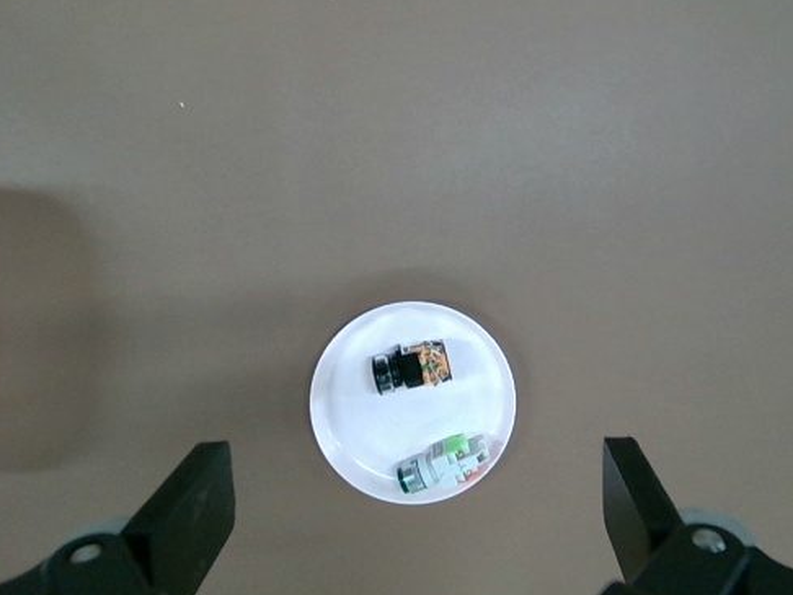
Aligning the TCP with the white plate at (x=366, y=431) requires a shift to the left.
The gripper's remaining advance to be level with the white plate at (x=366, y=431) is 39.8 cm.
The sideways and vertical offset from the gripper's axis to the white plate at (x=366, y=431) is 7.0 cm to the left and 17.9 cm down.
